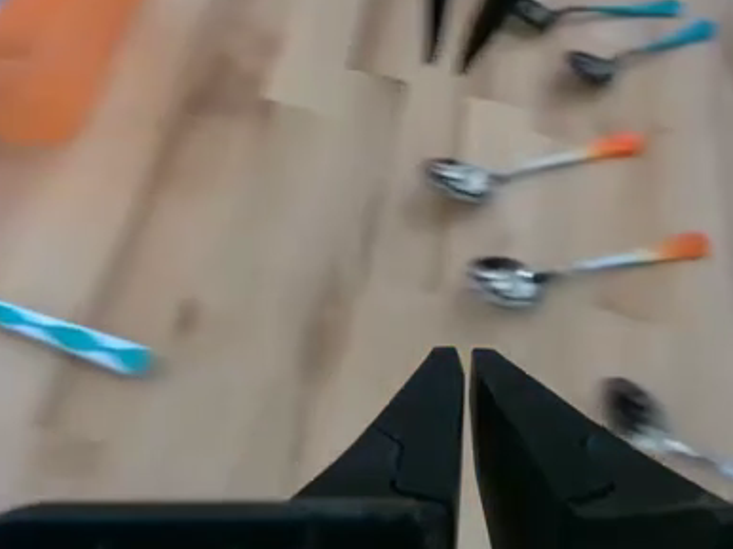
Advancing 10 centimeters: do the gripper fingertips pass the orange-handled spoon located at (466, 181)? Return JSON.
Answer: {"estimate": false}
Would the gripper's straight-line trajectory pass within 1.3 centimeters of the orange-handled spoon located at (466, 181)? Return JSON.
Answer: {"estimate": false}
